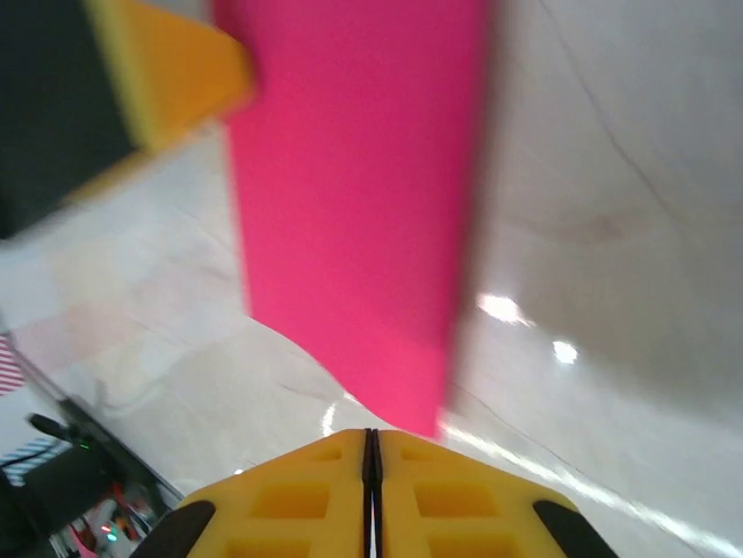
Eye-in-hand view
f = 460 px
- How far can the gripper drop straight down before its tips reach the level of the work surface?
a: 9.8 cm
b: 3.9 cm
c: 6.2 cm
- b: 3.9 cm
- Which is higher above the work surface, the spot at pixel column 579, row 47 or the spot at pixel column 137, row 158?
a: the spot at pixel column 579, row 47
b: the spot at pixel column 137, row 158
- b: the spot at pixel column 137, row 158
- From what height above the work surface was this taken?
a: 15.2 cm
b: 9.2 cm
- b: 9.2 cm
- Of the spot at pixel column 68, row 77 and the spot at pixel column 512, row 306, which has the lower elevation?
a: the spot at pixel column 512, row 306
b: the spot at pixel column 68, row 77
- a: the spot at pixel column 512, row 306
